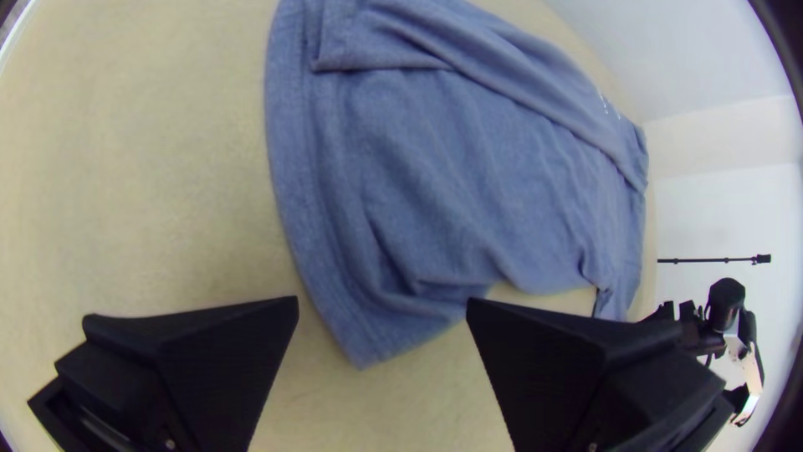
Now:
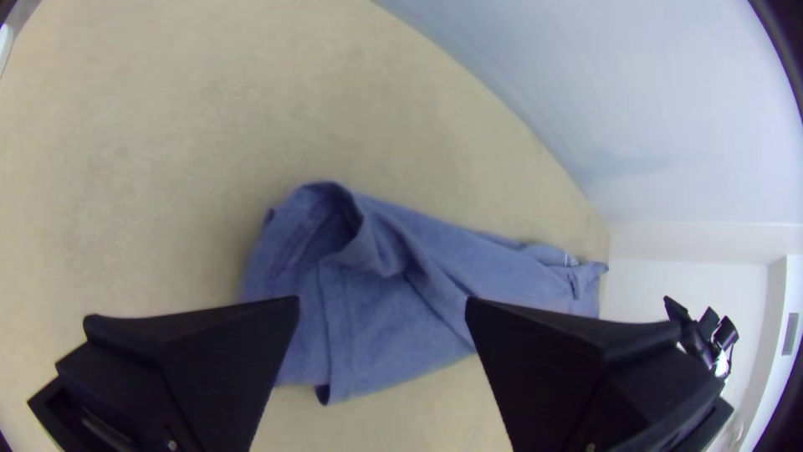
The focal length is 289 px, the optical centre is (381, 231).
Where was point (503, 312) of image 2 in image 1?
on the gripper
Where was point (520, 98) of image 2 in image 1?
out of view
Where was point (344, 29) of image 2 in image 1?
out of view
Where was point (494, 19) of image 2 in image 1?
out of view
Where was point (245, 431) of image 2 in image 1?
on the gripper
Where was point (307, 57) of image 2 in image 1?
out of view
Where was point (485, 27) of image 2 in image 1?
out of view
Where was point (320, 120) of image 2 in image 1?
out of view
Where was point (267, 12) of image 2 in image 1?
out of view
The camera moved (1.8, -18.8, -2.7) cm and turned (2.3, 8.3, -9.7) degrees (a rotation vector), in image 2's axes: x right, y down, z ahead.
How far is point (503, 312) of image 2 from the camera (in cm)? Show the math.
Match in image 1: it moves with the camera, so can't triangulate
Depth ≈ 8.0 cm
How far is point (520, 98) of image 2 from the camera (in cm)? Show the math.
Match in image 1: out of view, so can't triangulate
Depth ≈ 44.0 cm
